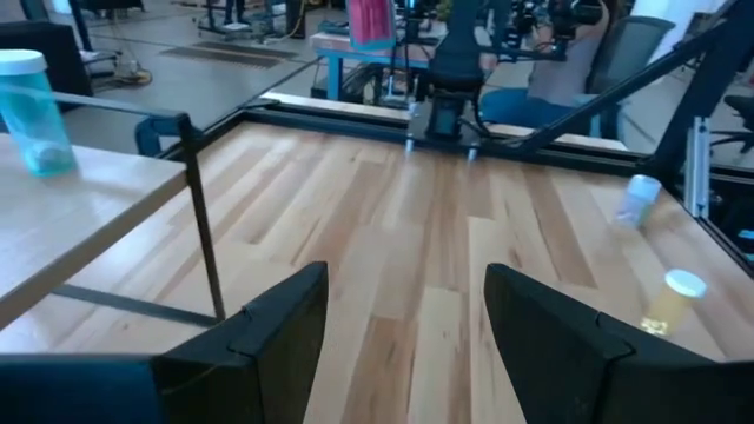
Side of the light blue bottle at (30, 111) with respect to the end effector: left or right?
left
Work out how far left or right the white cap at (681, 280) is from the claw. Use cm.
right 24.2 cm
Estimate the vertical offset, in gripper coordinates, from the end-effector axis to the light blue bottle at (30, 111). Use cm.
up 3.9 cm
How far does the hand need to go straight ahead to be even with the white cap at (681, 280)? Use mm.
183 mm
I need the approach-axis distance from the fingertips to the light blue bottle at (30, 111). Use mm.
109 mm
